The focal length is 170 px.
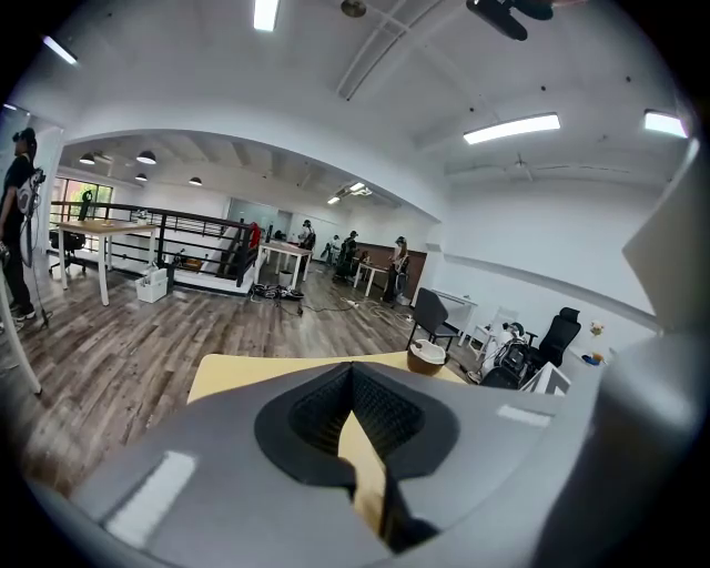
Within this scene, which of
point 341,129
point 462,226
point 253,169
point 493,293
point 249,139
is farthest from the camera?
point 253,169

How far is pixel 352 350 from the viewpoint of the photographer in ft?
5.690

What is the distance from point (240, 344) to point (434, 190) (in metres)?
4.225

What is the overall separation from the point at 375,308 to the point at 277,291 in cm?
192.9

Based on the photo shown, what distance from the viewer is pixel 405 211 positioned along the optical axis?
197.18 inches

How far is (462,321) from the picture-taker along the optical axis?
3.088 metres

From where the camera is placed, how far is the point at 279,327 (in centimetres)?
171.7

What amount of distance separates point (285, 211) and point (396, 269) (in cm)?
380.7

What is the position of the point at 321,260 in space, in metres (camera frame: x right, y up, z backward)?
(-1.043, 0.731, -5.648)

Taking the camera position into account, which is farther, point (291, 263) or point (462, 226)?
point (291, 263)

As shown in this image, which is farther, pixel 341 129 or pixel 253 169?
pixel 253 169

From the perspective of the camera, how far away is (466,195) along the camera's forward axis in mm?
3098

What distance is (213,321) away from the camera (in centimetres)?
139.3

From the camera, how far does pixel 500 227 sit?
247.1 centimetres

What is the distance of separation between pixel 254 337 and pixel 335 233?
4.731 meters

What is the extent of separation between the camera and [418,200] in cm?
306.8

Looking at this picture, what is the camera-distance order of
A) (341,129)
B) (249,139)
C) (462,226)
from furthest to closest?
1. (462,226)
2. (341,129)
3. (249,139)

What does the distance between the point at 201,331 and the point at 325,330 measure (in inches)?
52.41

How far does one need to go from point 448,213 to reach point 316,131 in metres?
3.267

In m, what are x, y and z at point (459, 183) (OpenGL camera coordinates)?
(2.552, 2.315, -3.222)

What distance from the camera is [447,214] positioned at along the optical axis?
3505 mm

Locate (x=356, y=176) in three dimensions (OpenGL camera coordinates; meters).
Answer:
(0.083, 1.722, -2.495)
